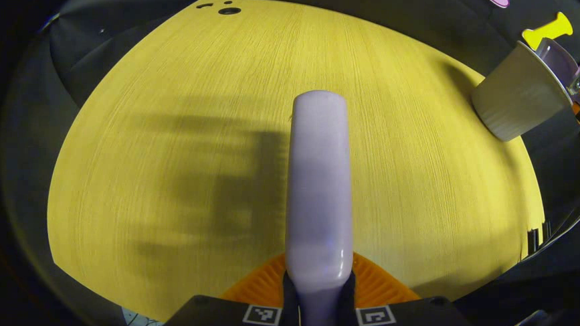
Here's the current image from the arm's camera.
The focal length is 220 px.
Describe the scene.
A gripper with orange fingers and square coded markers holds a smooth, pale lavender, rounded object over a yellowish wood-grain surface. A light-coloured cup is near the right edge, with something bright yellow by its rim. The area around the surface is dark.
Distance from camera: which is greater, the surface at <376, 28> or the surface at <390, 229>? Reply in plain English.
Looking at the surface at <376, 28> and the surface at <390, 229>, the one further back is the surface at <376, 28>.
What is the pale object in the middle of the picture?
A smooth, rounded, lavender handle-like object
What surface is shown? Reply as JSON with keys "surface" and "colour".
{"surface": "wood-grain tabletop", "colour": "yellow"}
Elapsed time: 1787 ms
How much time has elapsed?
The elapsed time is 1787 ms.
